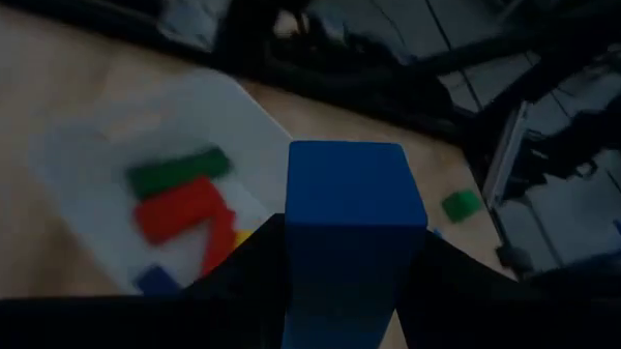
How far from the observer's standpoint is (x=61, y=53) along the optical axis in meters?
0.30

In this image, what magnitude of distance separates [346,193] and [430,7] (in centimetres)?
418.8

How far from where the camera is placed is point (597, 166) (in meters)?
0.60

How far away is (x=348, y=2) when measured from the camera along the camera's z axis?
9.179ft

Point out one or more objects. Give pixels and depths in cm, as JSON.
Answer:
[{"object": "blue block", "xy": [346, 238], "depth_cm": 7.4}]

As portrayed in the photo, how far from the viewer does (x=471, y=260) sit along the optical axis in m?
0.07

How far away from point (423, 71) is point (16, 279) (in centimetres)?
41.6

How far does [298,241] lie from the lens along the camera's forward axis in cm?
7.5

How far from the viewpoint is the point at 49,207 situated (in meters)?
0.23

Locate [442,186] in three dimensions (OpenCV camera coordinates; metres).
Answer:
(0.176, 0.017, 0.445)

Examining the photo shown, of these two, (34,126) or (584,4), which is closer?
(34,126)

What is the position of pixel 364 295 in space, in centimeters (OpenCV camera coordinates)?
(1.4, 3.2, 8.8)

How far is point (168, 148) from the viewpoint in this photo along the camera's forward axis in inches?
10.36

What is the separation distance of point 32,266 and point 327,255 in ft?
0.72

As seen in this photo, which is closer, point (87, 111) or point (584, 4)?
point (87, 111)

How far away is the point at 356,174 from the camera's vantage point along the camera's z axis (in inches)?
3.26

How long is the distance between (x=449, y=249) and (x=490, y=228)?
420 millimetres

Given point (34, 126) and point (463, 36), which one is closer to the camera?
point (34, 126)
